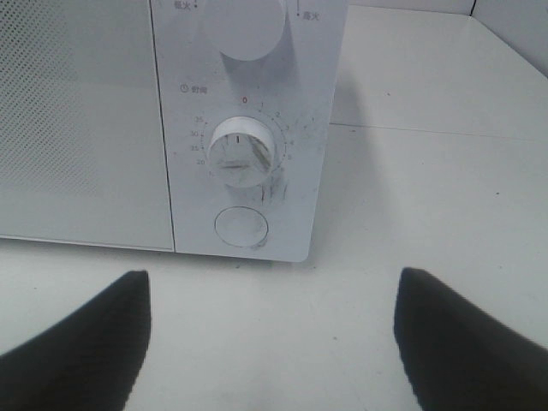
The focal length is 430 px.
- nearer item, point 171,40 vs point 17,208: point 171,40
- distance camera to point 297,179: 26 cm
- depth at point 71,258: 31 cm
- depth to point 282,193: 26 cm
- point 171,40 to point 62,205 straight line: 14 cm
